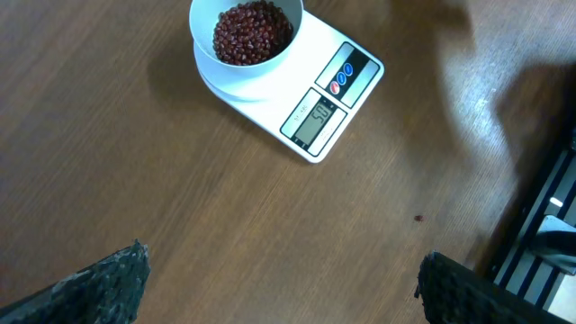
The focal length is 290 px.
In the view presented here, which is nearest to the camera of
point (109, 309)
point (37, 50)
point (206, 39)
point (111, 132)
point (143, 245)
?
point (109, 309)

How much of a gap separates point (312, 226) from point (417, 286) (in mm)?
137

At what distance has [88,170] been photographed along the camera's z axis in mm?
373

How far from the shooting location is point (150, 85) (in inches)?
15.27

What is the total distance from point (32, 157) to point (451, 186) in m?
0.534

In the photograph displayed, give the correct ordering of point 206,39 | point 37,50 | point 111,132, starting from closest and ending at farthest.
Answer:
1. point 206,39
2. point 111,132
3. point 37,50

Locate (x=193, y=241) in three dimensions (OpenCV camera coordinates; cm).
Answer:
(-11.5, 9.6, 35.2)

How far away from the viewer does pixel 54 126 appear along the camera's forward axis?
38.5 centimetres

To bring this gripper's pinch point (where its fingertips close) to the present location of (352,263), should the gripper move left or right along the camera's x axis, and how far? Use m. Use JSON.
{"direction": "right", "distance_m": 0.075}

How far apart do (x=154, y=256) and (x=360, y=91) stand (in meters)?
0.321

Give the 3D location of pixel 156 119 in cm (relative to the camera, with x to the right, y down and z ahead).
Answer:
(-17.3, -5.6, 38.0)

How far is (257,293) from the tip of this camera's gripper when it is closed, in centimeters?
27.4

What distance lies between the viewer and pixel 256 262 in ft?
1.133

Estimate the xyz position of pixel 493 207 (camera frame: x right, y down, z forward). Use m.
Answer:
(0.244, 0.054, 0.344)

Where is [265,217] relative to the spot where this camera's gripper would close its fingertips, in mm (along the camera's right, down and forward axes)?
(-27, 33, 258)

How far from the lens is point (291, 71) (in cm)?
34.4

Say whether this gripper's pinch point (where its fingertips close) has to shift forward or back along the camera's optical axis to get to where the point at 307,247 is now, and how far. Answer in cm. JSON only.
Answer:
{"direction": "forward", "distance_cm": 25.0}

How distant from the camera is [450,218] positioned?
1.129 ft

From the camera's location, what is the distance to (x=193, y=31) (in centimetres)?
30.0

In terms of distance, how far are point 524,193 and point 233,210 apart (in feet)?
1.145

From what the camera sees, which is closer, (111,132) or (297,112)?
(297,112)

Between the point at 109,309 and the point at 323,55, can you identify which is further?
the point at 323,55

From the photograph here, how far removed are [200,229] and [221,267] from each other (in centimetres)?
5.3

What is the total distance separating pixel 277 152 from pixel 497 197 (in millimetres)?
269

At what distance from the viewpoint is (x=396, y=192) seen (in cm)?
35.1

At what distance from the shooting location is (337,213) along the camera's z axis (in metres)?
0.350

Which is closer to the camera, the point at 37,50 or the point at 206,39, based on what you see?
the point at 206,39
